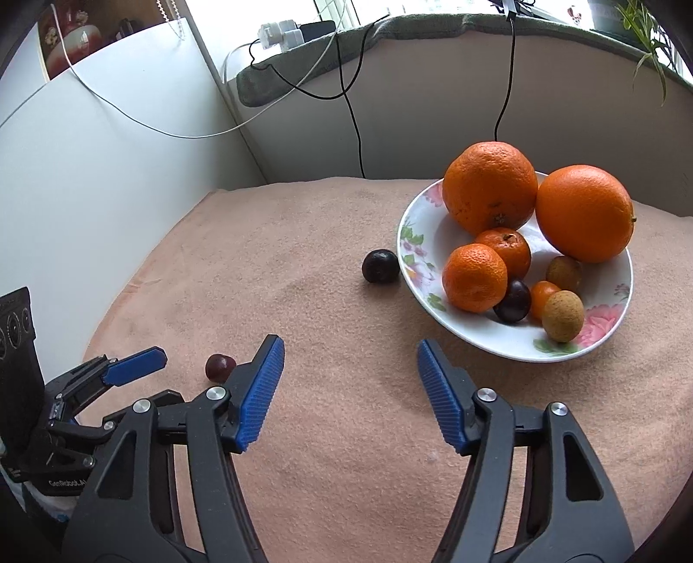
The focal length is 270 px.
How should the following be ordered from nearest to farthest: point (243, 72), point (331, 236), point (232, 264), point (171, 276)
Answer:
point (331, 236)
point (232, 264)
point (171, 276)
point (243, 72)

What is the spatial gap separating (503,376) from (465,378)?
6.9cm

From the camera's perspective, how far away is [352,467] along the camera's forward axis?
0.116 metres

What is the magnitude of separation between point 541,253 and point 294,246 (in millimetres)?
222

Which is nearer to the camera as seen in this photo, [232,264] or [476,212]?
[476,212]

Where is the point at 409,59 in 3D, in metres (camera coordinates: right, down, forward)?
(0.085, -0.298, 0.275)

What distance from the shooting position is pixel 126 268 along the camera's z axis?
32.3 cm

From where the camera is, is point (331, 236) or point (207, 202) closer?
point (331, 236)

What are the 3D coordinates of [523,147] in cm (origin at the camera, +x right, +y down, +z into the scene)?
(26.0, -18.7, 29.9)

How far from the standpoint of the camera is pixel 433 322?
0.546 feet

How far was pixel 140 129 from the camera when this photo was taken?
0.958 feet

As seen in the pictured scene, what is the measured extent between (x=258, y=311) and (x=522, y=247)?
207 mm

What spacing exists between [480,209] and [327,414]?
16.2 centimetres

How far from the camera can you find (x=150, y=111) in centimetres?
29.7

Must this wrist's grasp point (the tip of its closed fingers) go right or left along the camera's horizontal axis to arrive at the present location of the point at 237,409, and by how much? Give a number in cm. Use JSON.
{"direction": "left", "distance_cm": 3.4}

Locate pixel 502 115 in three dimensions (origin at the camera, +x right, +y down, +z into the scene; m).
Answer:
(0.218, -0.222, 0.281)

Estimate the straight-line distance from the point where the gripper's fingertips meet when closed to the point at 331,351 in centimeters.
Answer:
5.0

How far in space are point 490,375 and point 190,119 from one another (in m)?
0.572

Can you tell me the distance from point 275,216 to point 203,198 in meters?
0.247

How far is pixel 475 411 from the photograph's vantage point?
69 millimetres

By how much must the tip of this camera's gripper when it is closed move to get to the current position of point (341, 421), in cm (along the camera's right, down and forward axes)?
(-0.5, 5.0, 0.9)

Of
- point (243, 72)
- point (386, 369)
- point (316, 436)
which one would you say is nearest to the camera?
point (316, 436)

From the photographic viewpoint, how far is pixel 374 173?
447mm

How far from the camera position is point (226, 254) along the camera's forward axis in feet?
0.965

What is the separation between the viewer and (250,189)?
1.294 ft

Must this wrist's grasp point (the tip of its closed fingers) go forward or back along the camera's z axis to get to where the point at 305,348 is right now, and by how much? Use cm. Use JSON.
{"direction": "forward", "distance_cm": 5.3}

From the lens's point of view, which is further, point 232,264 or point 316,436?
point 232,264
